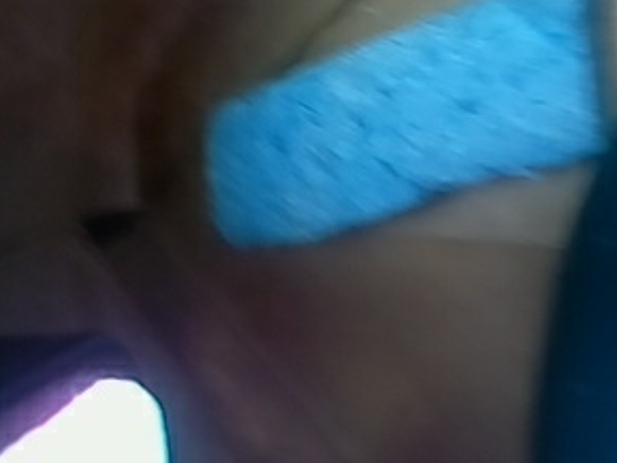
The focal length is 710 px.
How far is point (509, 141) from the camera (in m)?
0.101
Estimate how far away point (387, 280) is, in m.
0.128
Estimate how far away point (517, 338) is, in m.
0.122
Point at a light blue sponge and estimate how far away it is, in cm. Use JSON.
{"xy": [483, 92], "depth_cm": 10.1}
